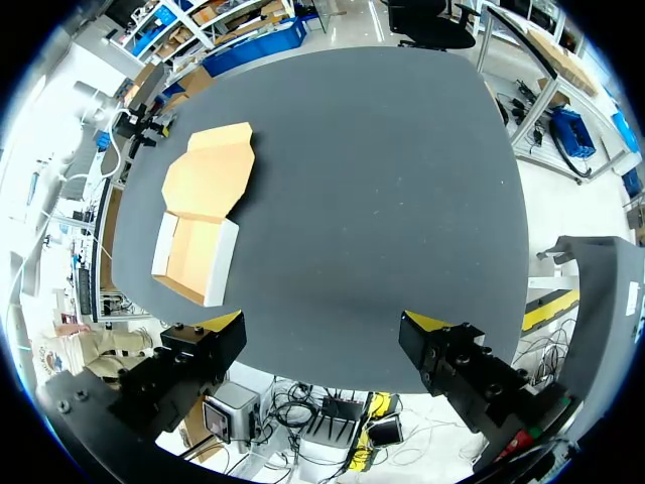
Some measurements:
Along the camera's optical axis, how much farther is the surface at x=184, y=217 than the surface at x=433, y=130 in centimeters? Digits only.
9.0
Along the camera's optical axis, how much farther is the surface at x=252, y=136 than the surface at x=394, y=389 in centimeters? Digits only.
13.4
Along the camera's optical axis, how much farther is the surface at x=204, y=201 than the surface at x=380, y=261 in centimeters? Digits only.
5.4
How far away does the surface at x=365, y=213 sit from the point where this was shot in centimeters? Digits only.
28.5
